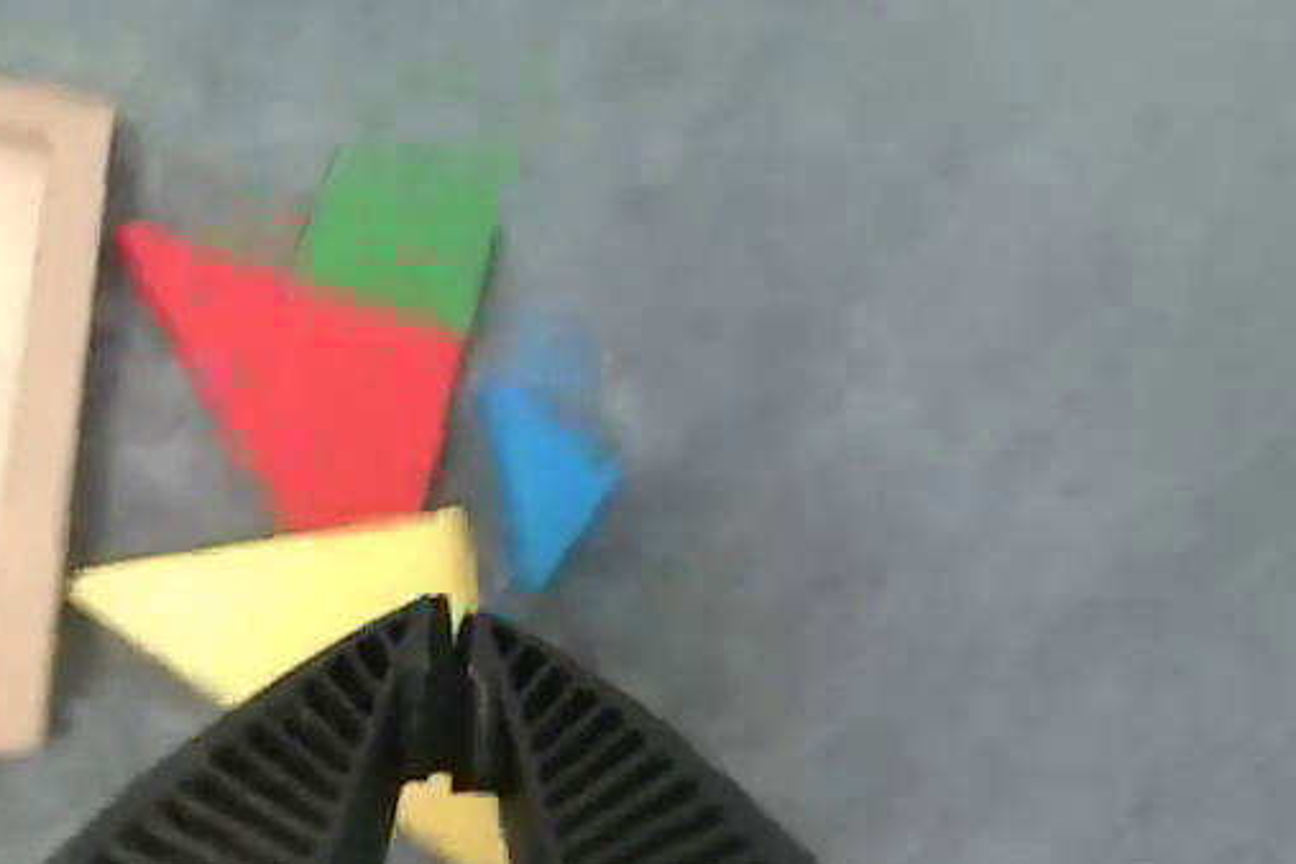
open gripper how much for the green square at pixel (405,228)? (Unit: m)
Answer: It's about 0.040 m across.
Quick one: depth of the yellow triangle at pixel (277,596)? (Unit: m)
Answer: The depth is 0.205 m.
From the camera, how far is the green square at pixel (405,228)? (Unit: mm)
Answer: I'd say 243 mm.
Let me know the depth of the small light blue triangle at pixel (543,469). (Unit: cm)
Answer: 23.0 cm, roughly.
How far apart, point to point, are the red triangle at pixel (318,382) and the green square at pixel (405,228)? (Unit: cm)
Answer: Approximately 4.2 cm.
